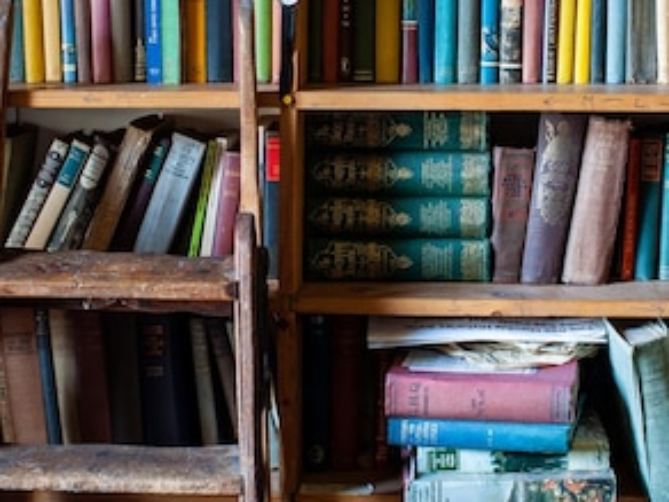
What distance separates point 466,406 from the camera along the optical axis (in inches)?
99.3

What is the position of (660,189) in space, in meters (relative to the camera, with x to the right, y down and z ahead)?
(0.53, -0.10, 2.64)

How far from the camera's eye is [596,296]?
8.38ft

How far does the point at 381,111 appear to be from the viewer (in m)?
2.62

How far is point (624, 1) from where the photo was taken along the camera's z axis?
8.49 ft

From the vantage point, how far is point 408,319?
2619mm

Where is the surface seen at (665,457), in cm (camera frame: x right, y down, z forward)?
(51, 32, 252)

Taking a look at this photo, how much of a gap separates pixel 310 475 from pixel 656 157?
769 millimetres

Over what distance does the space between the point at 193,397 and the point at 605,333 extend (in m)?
0.69

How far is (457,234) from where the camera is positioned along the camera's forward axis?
2.65 metres

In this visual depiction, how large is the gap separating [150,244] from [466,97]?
569 mm

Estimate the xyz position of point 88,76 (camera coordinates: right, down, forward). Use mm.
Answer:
(-398, -282, 2649)

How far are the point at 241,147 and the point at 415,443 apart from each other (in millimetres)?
533

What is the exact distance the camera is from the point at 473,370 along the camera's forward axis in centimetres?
254

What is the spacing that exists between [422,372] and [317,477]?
0.29 meters

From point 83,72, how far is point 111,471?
0.68 meters

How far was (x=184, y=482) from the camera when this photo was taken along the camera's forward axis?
7.62ft

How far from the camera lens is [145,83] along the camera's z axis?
265 cm
